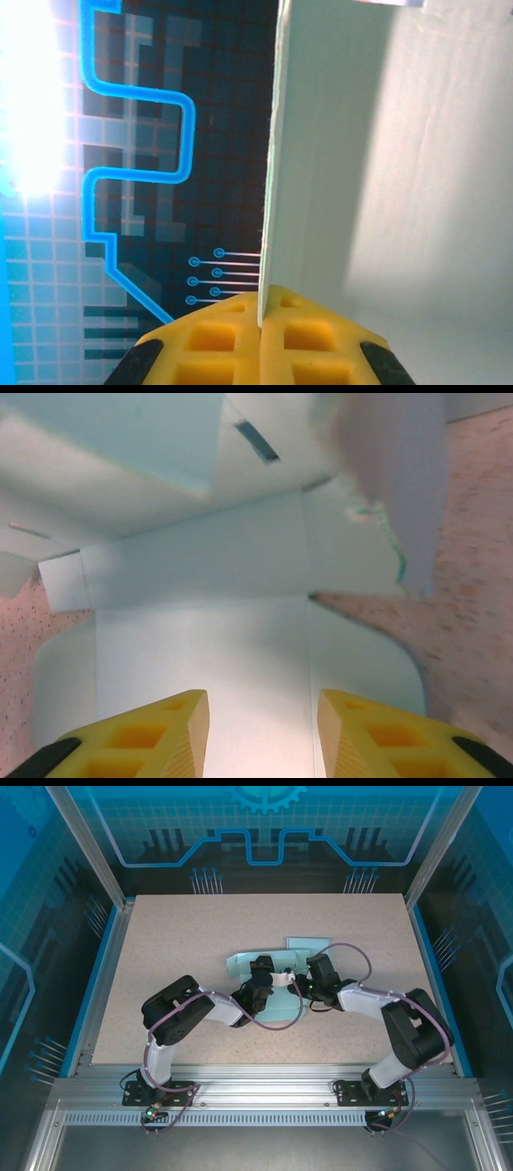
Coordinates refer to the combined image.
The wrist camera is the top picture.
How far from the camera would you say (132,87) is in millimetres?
424

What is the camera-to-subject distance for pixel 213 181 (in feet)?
1.565

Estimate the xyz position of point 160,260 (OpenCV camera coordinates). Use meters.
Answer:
(-0.155, 0.110, 0.502)

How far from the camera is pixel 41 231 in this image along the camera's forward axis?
0.461m

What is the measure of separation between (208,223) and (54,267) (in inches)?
9.68

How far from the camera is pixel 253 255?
1.716 feet

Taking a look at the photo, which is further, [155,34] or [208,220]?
[208,220]

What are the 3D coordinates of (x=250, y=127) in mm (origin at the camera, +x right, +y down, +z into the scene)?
(-9, -95, 462)

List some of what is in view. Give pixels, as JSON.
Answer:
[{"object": "pale mint paper box", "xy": [385, 160]}]

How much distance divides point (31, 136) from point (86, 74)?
0.375 ft

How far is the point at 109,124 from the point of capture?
43.3 centimetres

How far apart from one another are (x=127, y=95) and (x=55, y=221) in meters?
0.216

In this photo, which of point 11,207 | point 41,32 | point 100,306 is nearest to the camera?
point 41,32

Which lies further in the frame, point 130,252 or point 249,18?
point 130,252

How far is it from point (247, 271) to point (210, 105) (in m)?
0.277

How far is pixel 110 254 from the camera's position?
48.7 centimetres

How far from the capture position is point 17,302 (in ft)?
1.593

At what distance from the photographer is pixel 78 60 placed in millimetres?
405
